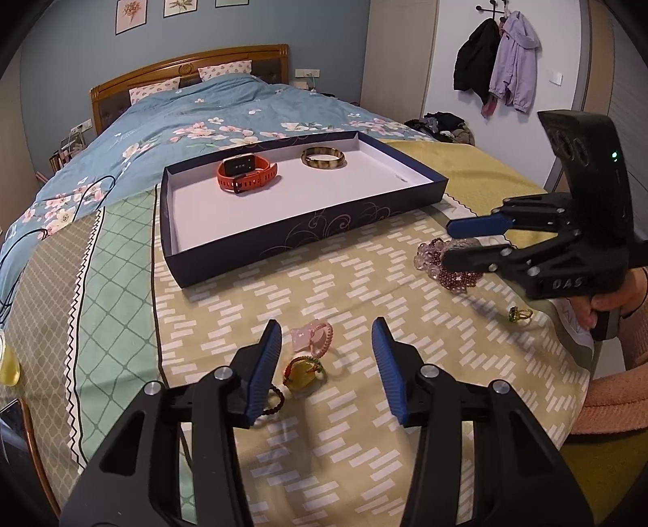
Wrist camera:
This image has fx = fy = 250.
the blue floral duvet near [195, 118] depth (from camera) = 29 inches
d(the blue floral duvet near [195, 118], the point at [286, 159]) = 29 inches
direct distance the point at [473, 181]–the yellow patterned cloth near [365, 292] = 12 inches
the point at [151, 261] → the dark box tray near [308, 231] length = 6 inches
camera-to-dark box tray near [308, 231] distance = 8 inches
distance the point at [405, 321] to the point at [148, 238] = 9 inches
